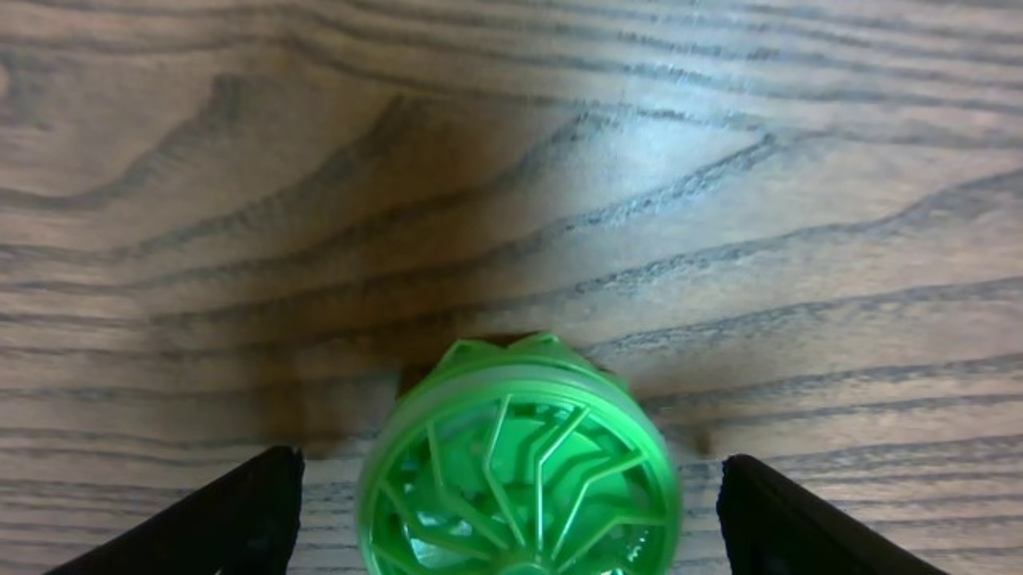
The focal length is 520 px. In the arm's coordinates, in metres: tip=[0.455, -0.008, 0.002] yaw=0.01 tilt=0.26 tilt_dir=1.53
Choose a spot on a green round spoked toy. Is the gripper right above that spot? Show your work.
Green round spoked toy: pixel (520, 470)
Spot straight below the gripper: (508, 472)
Error right in the picture ≈ 0.001 m
Error up in the picture ≈ 0.009 m
Picture right, in the arm's axes = (cos(yaw), sin(yaw)) = (cos(0.01), sin(0.01)) = (1.000, 0.010)
Picture up, in the arm's axes = (-sin(yaw), cos(yaw)) = (-0.010, 1.000)
Move = error right * picture right + error up * picture up = 0.001 * (1.000, 0.010) + 0.009 * (-0.010, 1.000) = (0.001, 0.009) m
Goal = tip + move = (0.455, -0.008) + (0.001, 0.009) = (0.456, 0.001) m
Length of the move = sqrt(0.001^2 + 0.009^2) = 0.009 m
Lined up (within 0.02 m)? 0.009 < 0.02, so yes
